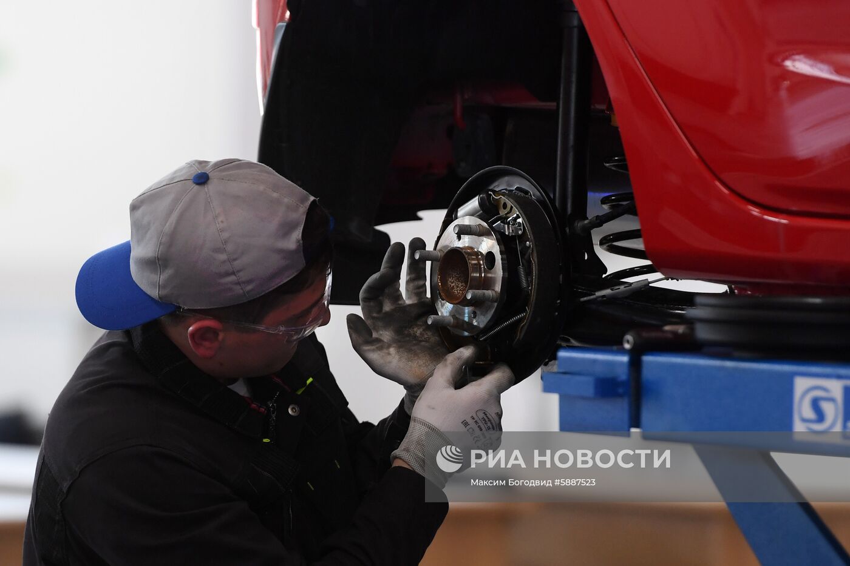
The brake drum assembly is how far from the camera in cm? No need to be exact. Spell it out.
One hundred twenty-seven centimetres
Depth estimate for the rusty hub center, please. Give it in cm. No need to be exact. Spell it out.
One hundred thirty-three centimetres
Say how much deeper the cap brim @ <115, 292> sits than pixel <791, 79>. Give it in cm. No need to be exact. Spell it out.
Twenty-one centimetres
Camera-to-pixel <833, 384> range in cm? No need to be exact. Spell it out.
One hundred three centimetres
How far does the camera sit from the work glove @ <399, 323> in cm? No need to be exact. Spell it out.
One hundred forty centimetres
